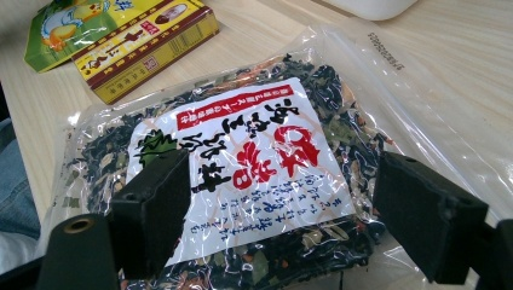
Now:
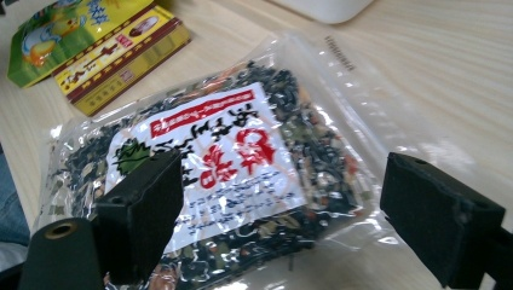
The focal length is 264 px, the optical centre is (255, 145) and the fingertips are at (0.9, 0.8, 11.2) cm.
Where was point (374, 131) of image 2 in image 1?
[430, 136]
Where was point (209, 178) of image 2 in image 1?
[244, 177]
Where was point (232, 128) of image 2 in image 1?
[270, 124]
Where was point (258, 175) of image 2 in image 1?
[300, 178]
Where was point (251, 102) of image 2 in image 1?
[289, 97]
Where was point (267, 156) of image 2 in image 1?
[310, 157]
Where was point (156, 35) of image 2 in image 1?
[184, 23]
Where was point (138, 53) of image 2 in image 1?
[164, 41]
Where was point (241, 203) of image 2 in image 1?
[280, 208]
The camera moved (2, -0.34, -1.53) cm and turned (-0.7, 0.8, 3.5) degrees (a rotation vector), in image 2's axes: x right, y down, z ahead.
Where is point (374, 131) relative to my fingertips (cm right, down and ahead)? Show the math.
Match in image 1: (430, 136)
Lens distortion: small
Corrected for the turn = (430, 136) rotated by (0.7, -0.8, -3.5) degrees = (424, 122)
Shift in x = 424 - 374 = 50 px
Pixels from centre = 424 - 255 = 169 px
Depth = (focal length * move right - pixels from centre * move ahead) / shift = (264 * 2 - 169 * (-1.53)) / 50 = (528 - (-258.57)) / 50 = 786.57 / 50 = 15.7 cm
Right of the camera = (x - centre x) * depth / focal length = (374 - 255) * 15.7 / 264 = 7.1 cm
Down from the camera = (y - centre y) * depth / focal length = (131 - 145) * 15.7 / 264 = -0.8 cm
Offset = (right, down, depth) - fingertips = (7.1, -0.8, 15.7) - (0.9, 0.8, 11.2) = (6.2, -1.6, 4.5) cm
If I closed now, would that point be between the fingertips? no
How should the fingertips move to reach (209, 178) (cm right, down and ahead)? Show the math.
Match in image 1: (244, 177)
Lens distortion: small
Corrected for the turn = (244, 177) rotated by (0.7, -0.8, -3.5) degrees = (242, 174)
Shift in x = 242 - 209 = 33 px
Pixels from centre = 242 - 255 = -13 px
Depth = (focal length * move right - pixels from centre * move ahead) / shift = (264 * 2 - (-13) * (-1.53)) / 33 = (528 - 19.89) / 33 = 508.11 / 33 = 15.4 cm
Right of the camera = (x - centre x) * depth / focal length = (209 - 255) * 15.4 / 264 = -2.7 cm
Down from the camera = (y - centre y) * depth / focal length = (178 - 145) * 15.4 / 264 = 1.9 cm
Offset = (right, down, depth) - fingertips = (-2.7, 1.9, 15.4) - (0.9, 0.8, 11.2) = (-3.6, 1.1, 4.2) cm
If I closed now, would that point be between the fingertips? no
